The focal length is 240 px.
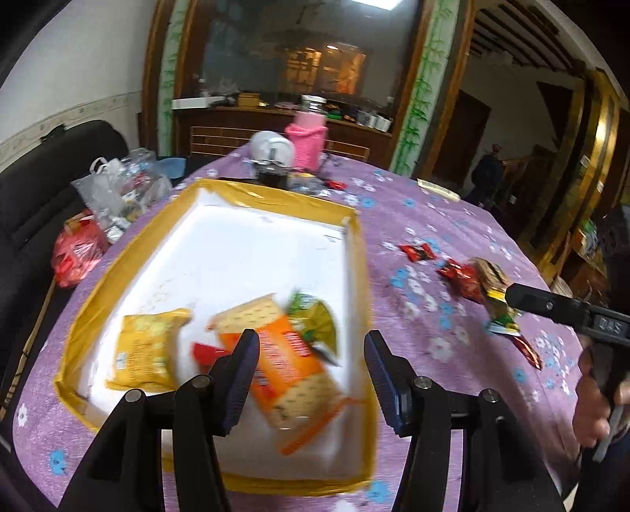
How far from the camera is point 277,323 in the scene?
0.627 ft

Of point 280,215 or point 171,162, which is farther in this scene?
point 171,162

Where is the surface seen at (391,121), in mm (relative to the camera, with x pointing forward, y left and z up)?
(1052, -427, 797)

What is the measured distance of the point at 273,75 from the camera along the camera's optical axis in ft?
3.403

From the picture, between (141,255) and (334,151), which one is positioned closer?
(141,255)

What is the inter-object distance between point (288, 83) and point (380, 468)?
156.1 centimetres

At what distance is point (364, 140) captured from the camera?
1.102 meters

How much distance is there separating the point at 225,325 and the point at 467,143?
5.318 m

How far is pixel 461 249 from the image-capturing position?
0.417m

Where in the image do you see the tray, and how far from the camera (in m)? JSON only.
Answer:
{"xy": [356, 252], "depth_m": 0.271}

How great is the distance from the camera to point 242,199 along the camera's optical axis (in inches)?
12.65

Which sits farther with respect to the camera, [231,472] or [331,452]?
[331,452]

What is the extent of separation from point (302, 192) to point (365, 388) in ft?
1.046

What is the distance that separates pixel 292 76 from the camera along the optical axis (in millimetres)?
1048

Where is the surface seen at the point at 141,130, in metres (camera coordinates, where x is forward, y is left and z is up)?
(1.065, 1.091, 0.907)

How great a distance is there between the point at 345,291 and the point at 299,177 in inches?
9.98

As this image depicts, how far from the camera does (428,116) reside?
3.583 feet

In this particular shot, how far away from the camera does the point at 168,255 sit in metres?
0.242
